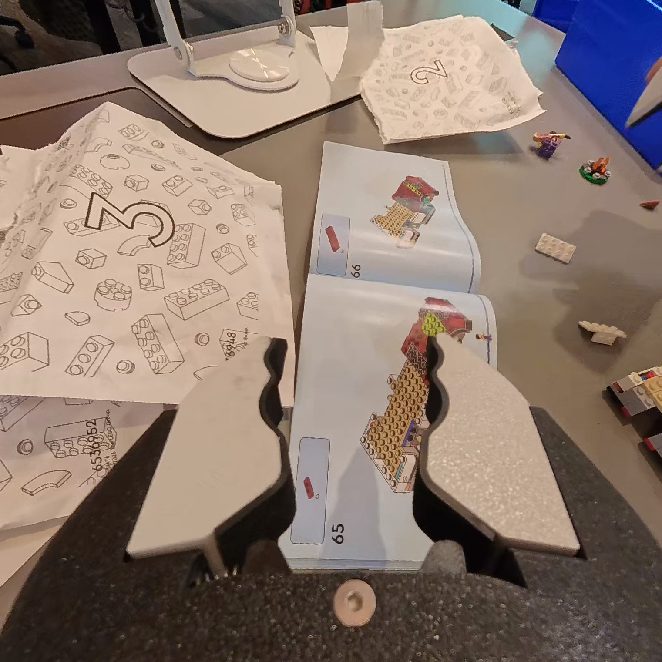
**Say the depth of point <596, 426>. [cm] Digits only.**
22.1

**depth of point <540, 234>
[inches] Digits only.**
12.9

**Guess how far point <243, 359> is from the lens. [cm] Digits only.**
11.2

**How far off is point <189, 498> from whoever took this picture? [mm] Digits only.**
68

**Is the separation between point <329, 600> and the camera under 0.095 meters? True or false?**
true

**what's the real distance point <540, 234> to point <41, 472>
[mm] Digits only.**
402

